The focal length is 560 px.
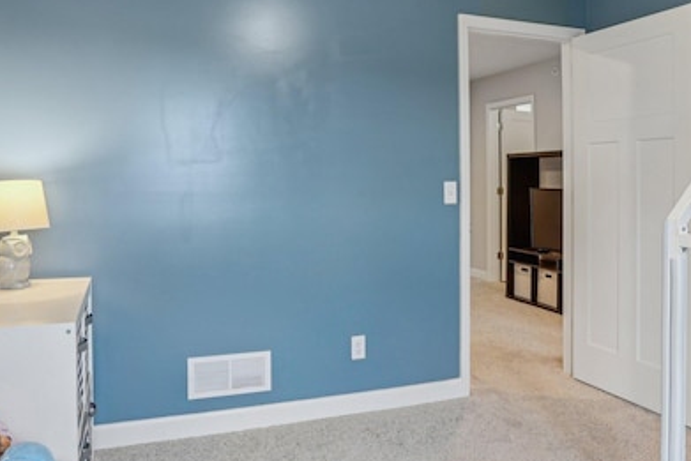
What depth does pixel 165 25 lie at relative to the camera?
248 centimetres

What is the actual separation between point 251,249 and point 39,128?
3.54 feet

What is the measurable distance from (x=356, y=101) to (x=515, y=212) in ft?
11.3

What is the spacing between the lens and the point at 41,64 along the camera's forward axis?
7.62 ft

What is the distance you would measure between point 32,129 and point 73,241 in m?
0.51

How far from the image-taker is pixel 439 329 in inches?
123

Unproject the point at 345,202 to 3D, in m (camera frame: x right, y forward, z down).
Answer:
(0.00, 2.87, -0.15)

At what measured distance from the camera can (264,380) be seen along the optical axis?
2.78 metres

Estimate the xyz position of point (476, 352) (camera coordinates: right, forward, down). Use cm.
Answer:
(89, 397, 83)

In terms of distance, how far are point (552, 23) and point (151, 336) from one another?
280 cm

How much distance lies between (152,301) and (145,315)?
69 millimetres

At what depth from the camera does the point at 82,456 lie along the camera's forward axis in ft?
6.58

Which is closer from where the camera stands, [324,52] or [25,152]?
[25,152]

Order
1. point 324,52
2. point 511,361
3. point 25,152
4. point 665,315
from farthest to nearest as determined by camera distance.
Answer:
point 511,361 → point 324,52 → point 25,152 → point 665,315

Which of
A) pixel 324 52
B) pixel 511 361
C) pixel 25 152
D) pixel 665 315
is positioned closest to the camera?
pixel 665 315

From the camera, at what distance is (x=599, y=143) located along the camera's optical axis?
3.19 meters

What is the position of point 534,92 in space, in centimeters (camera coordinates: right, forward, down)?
(188, 557, -138)

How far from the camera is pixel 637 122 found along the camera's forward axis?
297 centimetres

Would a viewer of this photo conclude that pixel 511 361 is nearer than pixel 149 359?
No

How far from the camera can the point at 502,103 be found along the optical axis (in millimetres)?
6054

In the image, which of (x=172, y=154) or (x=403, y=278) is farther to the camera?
(x=403, y=278)

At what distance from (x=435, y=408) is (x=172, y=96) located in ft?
6.73

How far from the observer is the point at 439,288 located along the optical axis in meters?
3.12
